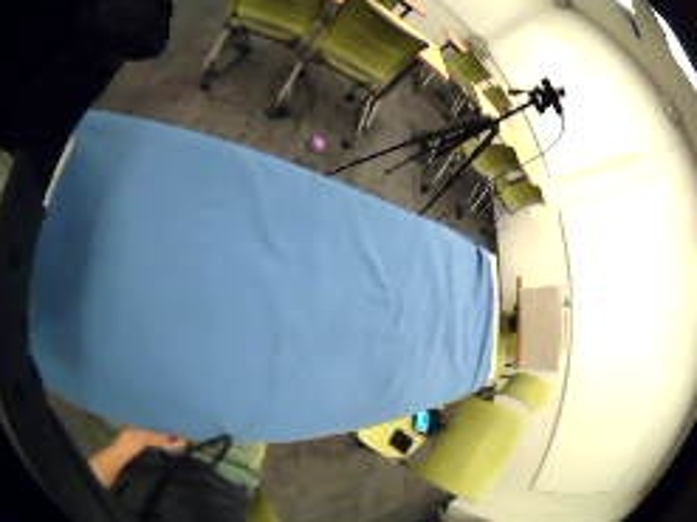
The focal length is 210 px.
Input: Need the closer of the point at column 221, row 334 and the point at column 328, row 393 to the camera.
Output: the point at column 221, row 334
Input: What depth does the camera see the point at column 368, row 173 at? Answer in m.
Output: 1.588 m
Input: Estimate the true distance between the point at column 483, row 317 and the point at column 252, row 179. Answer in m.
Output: 0.763 m
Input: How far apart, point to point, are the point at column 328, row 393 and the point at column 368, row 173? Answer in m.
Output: 1.564 m
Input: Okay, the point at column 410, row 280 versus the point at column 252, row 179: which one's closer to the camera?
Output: the point at column 252, row 179
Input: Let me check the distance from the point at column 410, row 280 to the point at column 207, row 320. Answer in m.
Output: 0.405 m
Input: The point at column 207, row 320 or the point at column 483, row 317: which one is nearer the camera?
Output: the point at column 207, row 320
